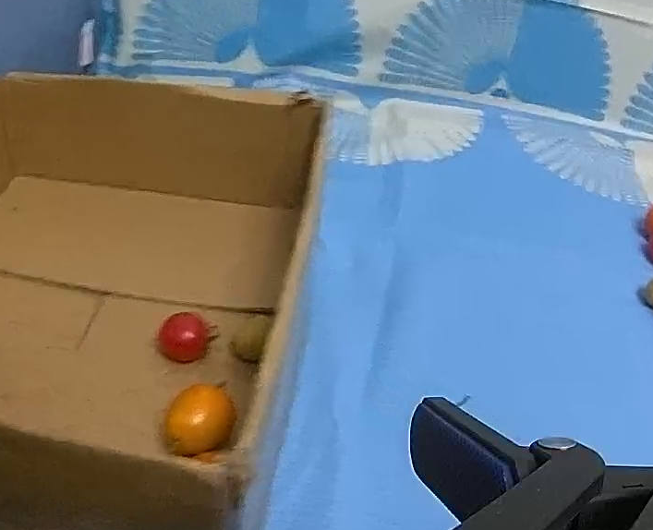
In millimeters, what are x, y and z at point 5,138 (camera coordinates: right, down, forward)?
(-272, -109, 538)

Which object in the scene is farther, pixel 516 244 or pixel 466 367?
pixel 516 244

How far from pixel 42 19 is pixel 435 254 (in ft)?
1.536

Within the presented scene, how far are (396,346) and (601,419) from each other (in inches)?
6.15

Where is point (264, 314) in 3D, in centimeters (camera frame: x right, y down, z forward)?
(-4.1, 3.3, 46.5)

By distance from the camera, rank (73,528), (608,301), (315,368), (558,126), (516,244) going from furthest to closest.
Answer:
1. (558,126)
2. (516,244)
3. (608,301)
4. (315,368)
5. (73,528)

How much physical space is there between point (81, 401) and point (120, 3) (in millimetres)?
536

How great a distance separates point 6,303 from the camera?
446mm

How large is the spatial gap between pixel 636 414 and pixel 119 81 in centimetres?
45.8

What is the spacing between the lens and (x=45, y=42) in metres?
0.651

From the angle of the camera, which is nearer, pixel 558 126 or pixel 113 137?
pixel 113 137

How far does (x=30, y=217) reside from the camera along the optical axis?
520 millimetres

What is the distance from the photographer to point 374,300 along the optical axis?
0.527 metres

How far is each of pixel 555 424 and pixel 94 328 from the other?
31.3cm

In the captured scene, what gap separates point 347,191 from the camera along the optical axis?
634 mm

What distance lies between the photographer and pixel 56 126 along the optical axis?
53.6 cm

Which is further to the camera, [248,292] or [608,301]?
[608,301]

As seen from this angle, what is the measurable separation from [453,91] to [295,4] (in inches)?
8.05

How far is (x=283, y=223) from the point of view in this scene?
1.787ft

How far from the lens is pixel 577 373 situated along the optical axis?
1.554ft

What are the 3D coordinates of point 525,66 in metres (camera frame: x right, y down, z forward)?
(0.231, -0.219, 0.741)

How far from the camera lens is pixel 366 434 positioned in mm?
425

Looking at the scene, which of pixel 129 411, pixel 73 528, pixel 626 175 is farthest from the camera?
pixel 626 175
